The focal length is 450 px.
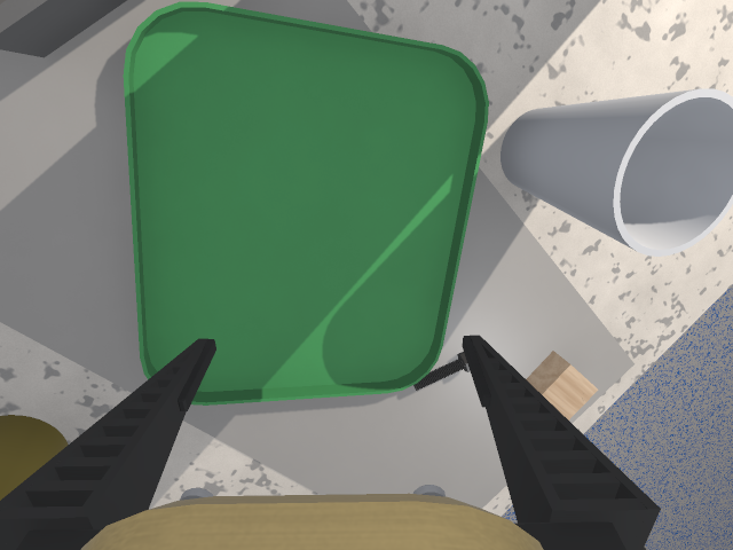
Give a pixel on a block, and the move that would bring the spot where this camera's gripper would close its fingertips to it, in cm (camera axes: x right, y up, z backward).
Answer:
(561,385), offset (14.5, -5.7, -18.2)

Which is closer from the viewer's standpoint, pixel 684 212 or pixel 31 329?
pixel 684 212

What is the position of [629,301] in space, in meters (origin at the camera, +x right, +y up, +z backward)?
(0.194, -0.020, -0.334)

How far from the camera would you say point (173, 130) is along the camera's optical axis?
209 millimetres

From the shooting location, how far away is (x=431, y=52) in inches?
8.97

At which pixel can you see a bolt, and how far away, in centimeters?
(443, 371), 29.8 centimeters

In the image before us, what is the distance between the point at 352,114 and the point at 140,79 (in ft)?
0.317

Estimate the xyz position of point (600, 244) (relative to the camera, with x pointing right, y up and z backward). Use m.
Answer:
(0.159, 0.021, -0.307)

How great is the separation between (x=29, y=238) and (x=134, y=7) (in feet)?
0.377

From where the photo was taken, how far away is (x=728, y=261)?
34.7 cm

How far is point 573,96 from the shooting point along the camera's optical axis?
0.262 m

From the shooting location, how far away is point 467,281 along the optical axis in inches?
11.32

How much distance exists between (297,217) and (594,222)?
0.468 feet

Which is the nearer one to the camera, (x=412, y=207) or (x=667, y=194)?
(x=667, y=194)

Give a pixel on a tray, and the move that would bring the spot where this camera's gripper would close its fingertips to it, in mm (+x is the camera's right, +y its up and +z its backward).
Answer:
(297, 199), offset (-28, 59, -100)

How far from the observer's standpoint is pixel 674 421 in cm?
177.6

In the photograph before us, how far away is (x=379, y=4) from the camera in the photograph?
21.7cm

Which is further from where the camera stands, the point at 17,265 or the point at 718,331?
the point at 718,331

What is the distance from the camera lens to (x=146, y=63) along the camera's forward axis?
0.197 m

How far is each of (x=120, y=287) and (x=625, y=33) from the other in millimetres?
308

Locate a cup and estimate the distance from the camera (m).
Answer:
(657, 174), 0.219 m
